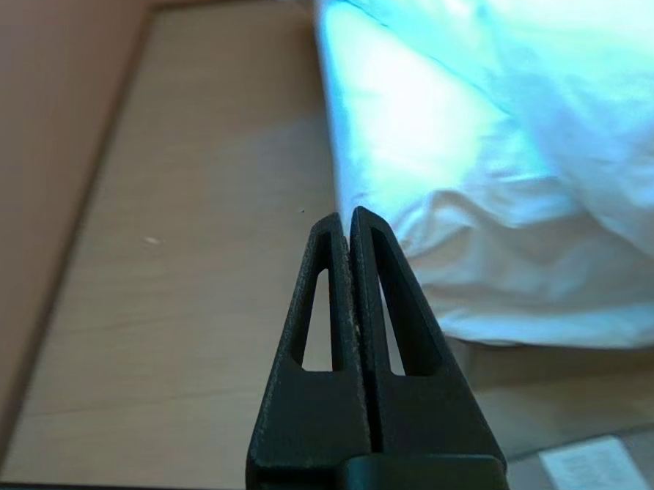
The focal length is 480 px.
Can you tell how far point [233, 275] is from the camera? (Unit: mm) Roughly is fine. 1154 mm from the camera.
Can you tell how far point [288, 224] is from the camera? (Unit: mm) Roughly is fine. 1270 mm from the camera.
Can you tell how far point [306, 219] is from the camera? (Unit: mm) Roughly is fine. 1281 mm from the camera.
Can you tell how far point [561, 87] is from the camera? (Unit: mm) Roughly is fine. 426 mm from the camera.
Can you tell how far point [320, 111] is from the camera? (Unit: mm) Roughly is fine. 1632 mm from the camera.
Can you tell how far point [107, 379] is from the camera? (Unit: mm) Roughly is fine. 966 mm from the camera.
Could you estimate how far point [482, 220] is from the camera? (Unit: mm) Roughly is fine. Roughly 530 mm.
